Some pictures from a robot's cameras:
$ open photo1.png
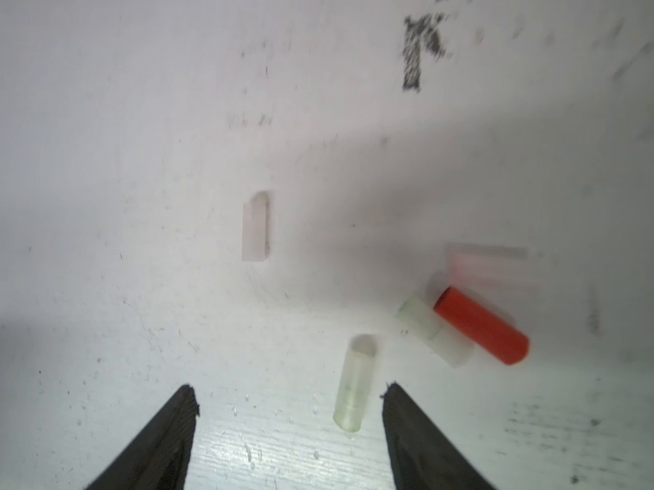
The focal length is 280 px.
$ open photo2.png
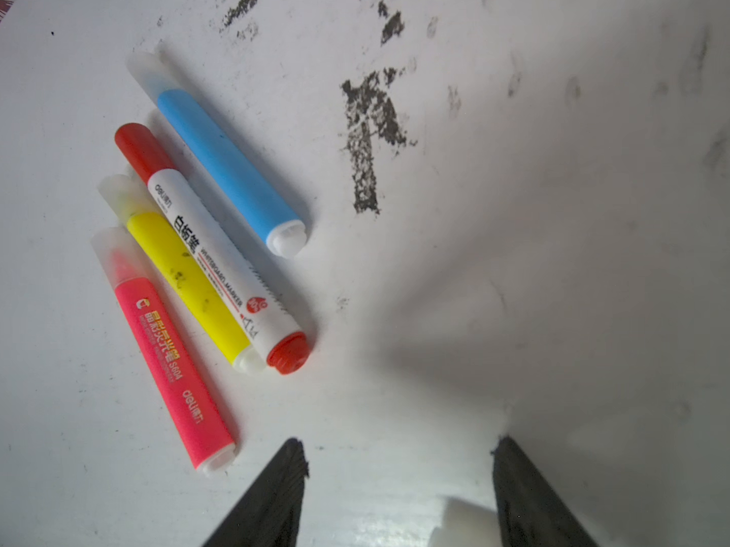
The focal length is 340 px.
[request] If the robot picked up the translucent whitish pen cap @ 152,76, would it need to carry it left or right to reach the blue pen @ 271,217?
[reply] right
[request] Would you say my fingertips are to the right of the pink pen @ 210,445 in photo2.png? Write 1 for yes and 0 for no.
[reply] 1
